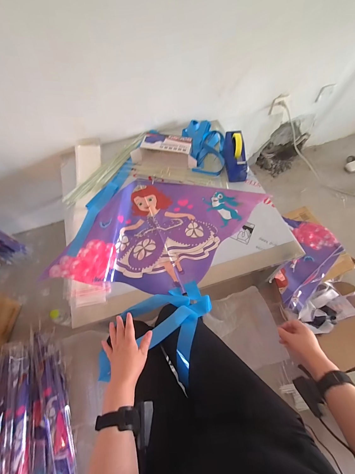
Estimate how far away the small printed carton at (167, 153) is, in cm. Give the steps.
Edges: (130, 155), (196, 160)
Physical span ≈ 28.5 cm
Apparent span = √((196 − 130)² + (160 − 155)²) = 66 px
Focal length ≈ 220 px
Depth = focal length × physical span / apparent span = 220 × 28.5 / 66 = 95.0 cm
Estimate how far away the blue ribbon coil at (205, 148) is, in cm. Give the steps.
Edges: (205, 120), (205, 174)
Physical span ≈ 24.6 cm
Apparent span = 174 − 120 = 54 px
Depth = focal length × physical span / apparent span = 220 × 24.6 / 54 = 100.2 cm
